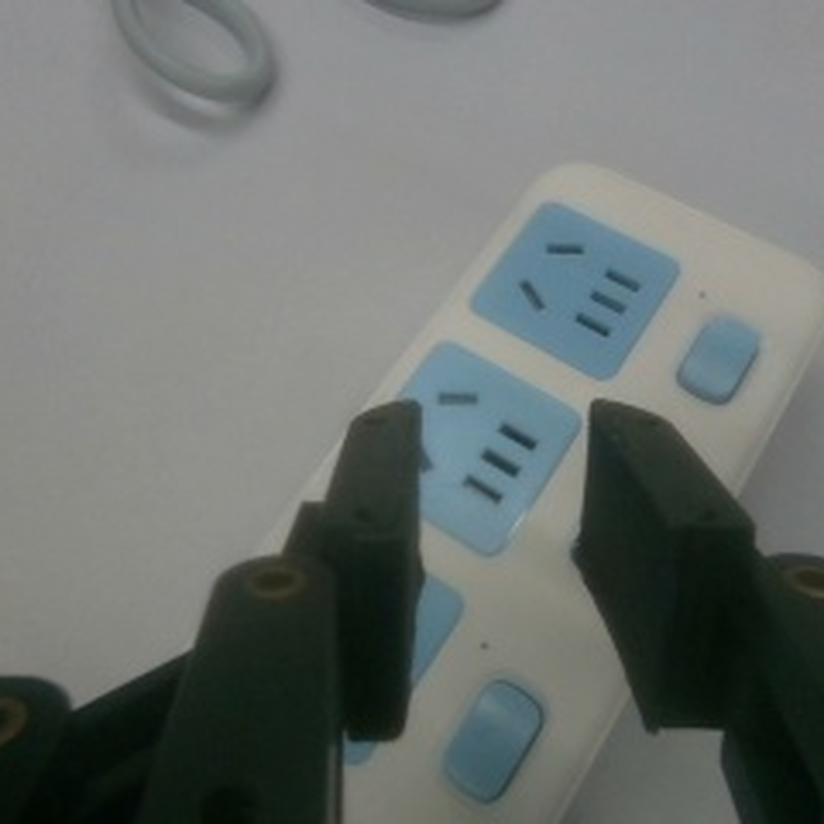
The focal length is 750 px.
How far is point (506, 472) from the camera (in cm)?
14.1
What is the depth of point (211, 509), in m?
0.174
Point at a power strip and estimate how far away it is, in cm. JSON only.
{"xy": [623, 300], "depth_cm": 15.4}
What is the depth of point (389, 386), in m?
0.150
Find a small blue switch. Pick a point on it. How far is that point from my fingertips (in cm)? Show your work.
Where the fingertips would meet: pixel (497, 455), depth ~ 11.2 cm
Small blue switch: pixel (719, 358), depth ~ 14.6 cm
Ahead = object depth - fingertip depth = 14.6 - 11.2 = 3.4 cm
Right of the fingertips ~ 4.6 cm
Down from the fingertips ~ -1.7 cm
Straight-line distance = sqrt(ahead**2 + right**2 + down**2) = sqrt(3.4**2 + 4.6**2 + (-1.7)**2) = 6.0 cm
